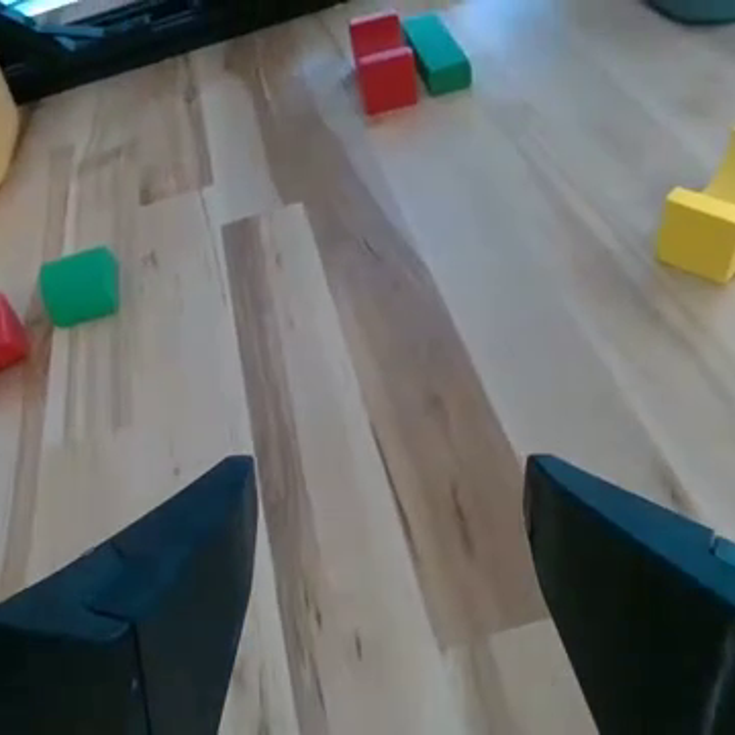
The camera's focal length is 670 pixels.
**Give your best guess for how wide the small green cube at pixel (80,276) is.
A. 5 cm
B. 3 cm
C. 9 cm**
B

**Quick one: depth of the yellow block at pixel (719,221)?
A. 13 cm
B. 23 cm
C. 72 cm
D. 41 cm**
B

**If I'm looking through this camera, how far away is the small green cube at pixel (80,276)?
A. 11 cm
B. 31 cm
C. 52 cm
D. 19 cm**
B

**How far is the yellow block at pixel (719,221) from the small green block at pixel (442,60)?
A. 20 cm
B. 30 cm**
A

